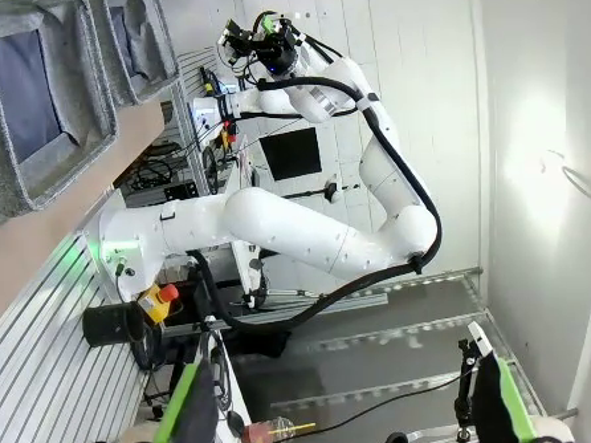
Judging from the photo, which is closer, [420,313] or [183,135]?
[183,135]

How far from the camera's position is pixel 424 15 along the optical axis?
3.38 m

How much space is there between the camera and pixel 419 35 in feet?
11.30

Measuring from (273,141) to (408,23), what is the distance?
150.2cm

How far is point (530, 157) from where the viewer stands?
2.96 meters

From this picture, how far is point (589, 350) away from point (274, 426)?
6.680 ft

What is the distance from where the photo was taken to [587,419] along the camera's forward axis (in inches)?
95.49

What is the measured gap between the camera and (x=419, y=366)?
3.38 metres

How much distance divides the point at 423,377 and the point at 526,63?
2307 mm

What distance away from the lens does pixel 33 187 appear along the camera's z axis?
1.720 feet

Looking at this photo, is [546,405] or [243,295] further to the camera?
[546,405]

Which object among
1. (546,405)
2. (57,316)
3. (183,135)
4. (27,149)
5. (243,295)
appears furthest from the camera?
(546,405)

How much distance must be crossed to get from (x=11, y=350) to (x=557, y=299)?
3.02 m

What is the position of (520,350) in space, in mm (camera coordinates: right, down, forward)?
(1764, 1007, 3406)

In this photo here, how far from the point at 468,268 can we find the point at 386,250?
3542 mm

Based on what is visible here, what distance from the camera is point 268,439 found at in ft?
4.73

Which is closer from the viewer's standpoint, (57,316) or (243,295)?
(57,316)

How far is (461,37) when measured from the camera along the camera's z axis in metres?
3.44

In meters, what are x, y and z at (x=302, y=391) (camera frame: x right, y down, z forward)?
(0.045, 1.226, 3.323)

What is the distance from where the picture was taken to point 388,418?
3.02 meters

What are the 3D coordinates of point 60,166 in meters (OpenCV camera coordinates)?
(-0.315, -0.076, 0.590)

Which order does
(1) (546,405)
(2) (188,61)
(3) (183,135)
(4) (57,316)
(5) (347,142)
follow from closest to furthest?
1. (4) (57,316)
2. (3) (183,135)
3. (2) (188,61)
4. (1) (546,405)
5. (5) (347,142)

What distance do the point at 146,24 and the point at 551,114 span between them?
8.261 feet
